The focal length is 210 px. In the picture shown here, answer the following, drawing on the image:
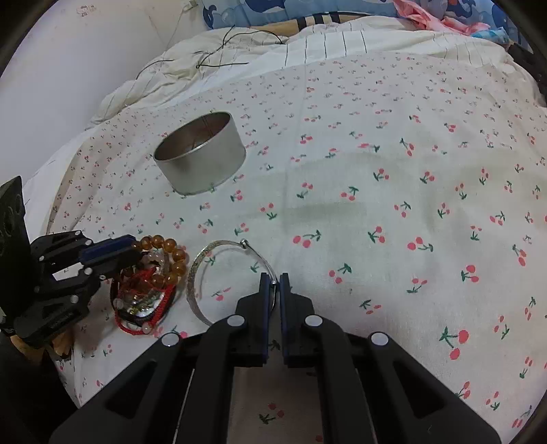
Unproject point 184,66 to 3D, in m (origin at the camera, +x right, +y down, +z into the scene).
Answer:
(-0.350, -0.641, 0.583)

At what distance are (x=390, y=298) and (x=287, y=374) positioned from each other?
0.07 metres

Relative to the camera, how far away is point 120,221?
0.780 feet

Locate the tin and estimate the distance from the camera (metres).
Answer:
(202, 153), 0.178 metres

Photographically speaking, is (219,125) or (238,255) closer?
(238,255)

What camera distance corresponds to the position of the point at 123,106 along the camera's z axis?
1.736 ft

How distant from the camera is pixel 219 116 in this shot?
0.22 m

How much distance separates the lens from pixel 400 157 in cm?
13.6

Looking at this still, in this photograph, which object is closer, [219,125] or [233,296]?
[233,296]

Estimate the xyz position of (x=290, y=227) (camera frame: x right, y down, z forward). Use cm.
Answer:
(1.1, -0.2, 14.6)

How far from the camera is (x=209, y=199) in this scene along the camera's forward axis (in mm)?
193

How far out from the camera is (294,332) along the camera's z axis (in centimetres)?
7.5

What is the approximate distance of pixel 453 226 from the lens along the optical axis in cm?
10.3

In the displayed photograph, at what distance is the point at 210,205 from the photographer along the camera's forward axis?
0.19 meters

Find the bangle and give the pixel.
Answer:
(205, 273)

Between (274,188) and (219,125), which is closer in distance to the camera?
(274,188)

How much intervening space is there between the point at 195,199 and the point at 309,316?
0.17 metres

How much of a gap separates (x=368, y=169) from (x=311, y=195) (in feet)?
0.16

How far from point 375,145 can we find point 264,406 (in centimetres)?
19.5
